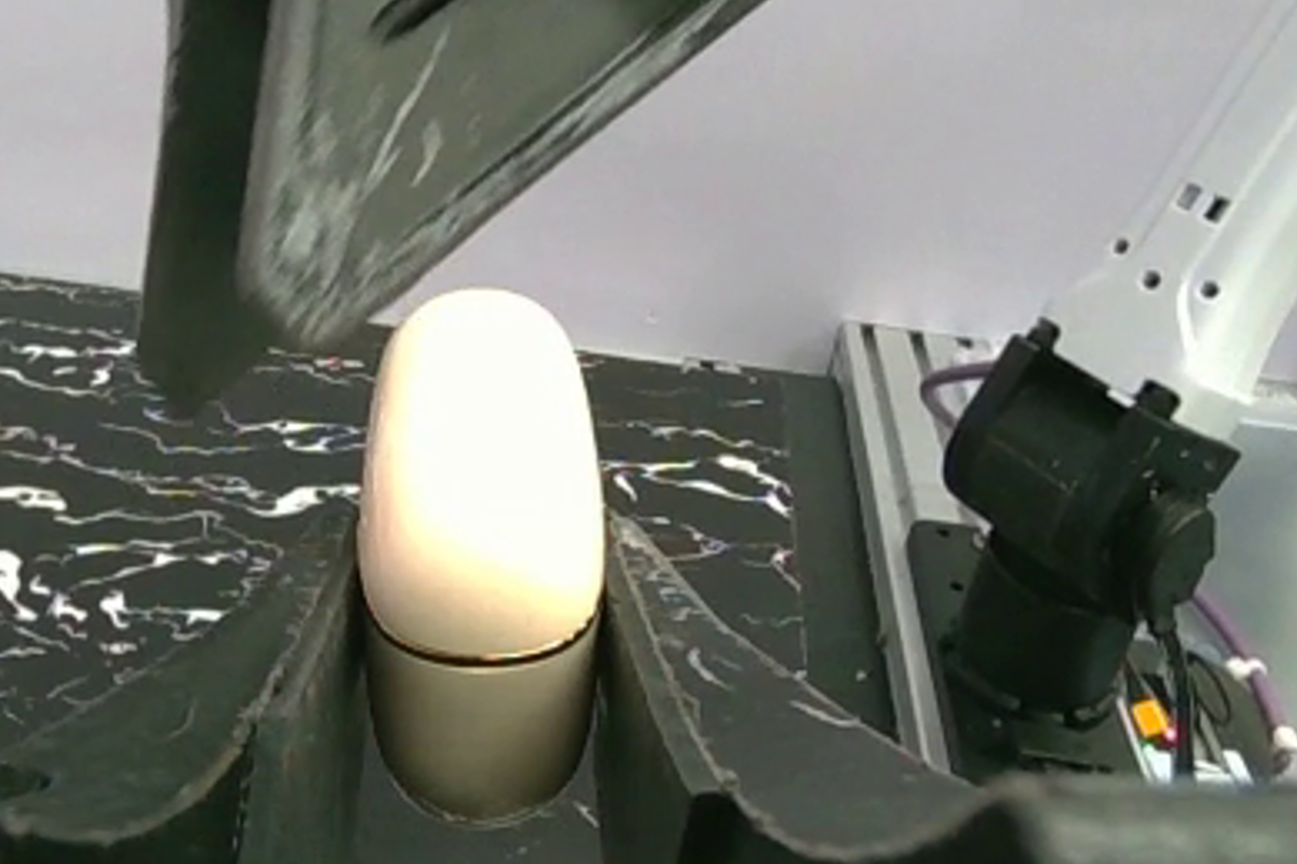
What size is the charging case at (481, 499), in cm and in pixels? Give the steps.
Physical size ≈ 5.2 cm
Endpoints: (481, 291), (481, 818)
Size in pixels = 818 − 291 = 527 px
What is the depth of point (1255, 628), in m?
0.577
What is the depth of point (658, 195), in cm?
78.1
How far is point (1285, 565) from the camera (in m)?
0.622
